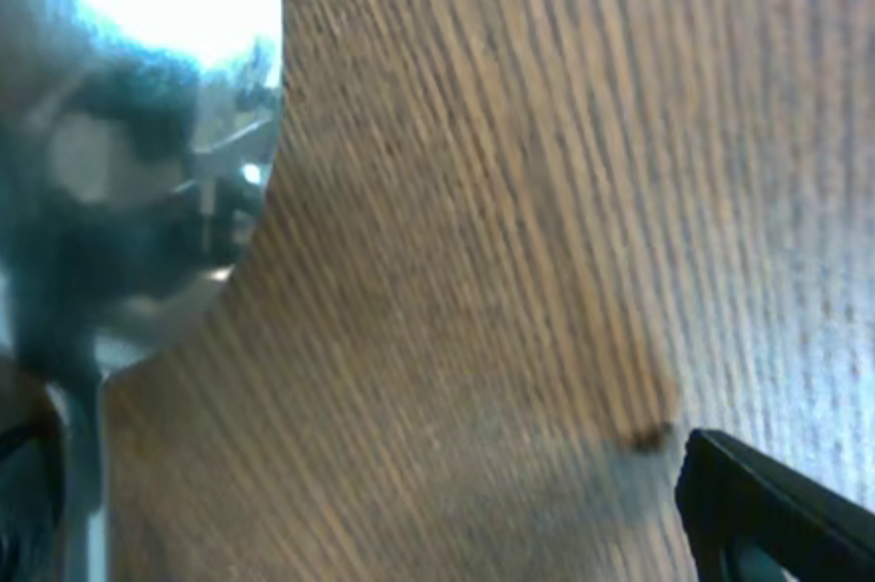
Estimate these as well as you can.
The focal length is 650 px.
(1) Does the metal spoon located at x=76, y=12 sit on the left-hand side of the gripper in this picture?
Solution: yes
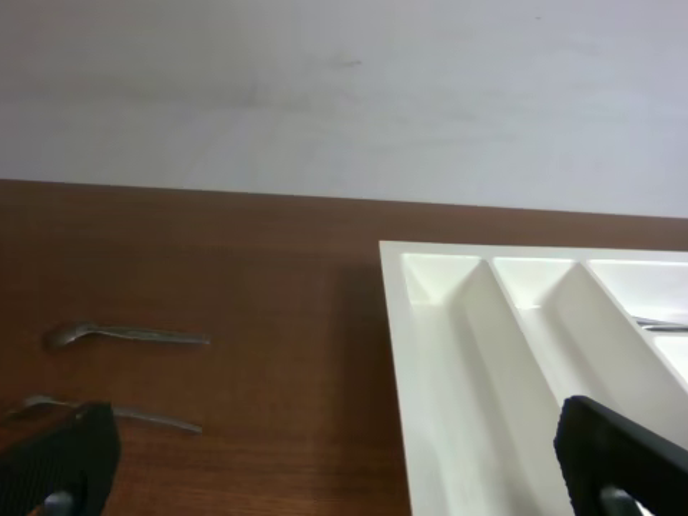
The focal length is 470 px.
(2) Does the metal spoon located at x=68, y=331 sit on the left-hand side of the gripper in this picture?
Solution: yes
